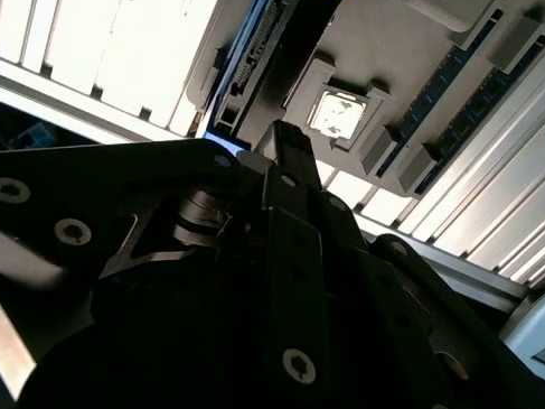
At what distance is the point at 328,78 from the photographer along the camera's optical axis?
311mm

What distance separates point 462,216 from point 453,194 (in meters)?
0.028

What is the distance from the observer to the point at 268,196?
4.38 inches

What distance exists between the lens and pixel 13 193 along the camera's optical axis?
75mm

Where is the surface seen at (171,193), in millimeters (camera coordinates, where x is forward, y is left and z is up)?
(102, 24, 3)

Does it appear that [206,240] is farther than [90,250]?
Yes

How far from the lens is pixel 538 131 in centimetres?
35.5

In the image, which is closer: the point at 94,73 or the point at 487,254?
the point at 94,73

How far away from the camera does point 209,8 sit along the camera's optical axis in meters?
0.296

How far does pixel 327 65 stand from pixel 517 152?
18.2cm

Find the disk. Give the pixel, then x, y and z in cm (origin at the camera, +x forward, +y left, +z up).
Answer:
[266,38], at (16.1, 0.2, 6.1)

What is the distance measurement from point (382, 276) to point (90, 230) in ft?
0.199

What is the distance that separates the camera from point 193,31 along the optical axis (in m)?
0.305

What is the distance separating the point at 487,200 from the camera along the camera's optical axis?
1.288ft

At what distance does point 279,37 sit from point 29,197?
4.46 inches

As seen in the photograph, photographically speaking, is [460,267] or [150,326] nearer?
[150,326]

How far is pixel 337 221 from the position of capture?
12.0 centimetres

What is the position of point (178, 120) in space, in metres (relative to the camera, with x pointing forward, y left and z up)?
(0.344, 0.074, 0.066)
